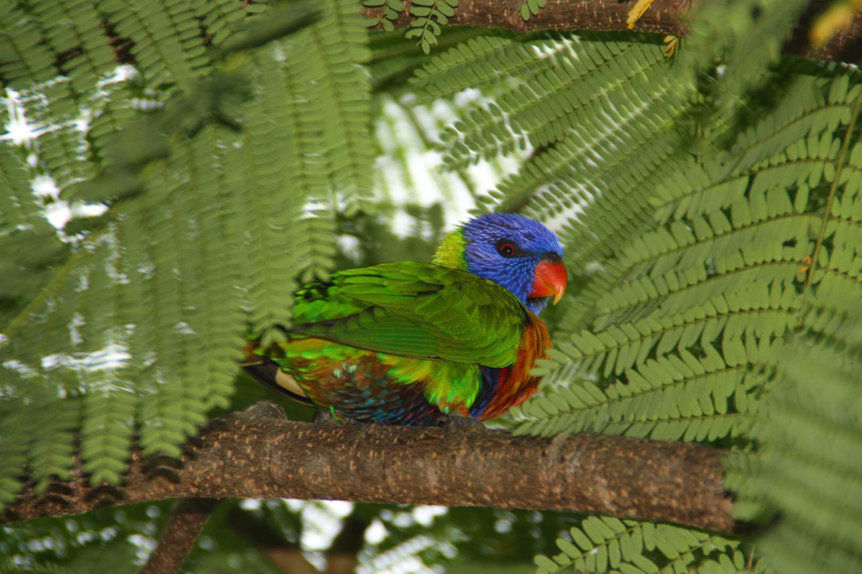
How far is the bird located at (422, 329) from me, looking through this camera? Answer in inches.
15.3 inches.
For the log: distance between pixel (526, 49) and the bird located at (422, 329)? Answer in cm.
14.3 centimetres.
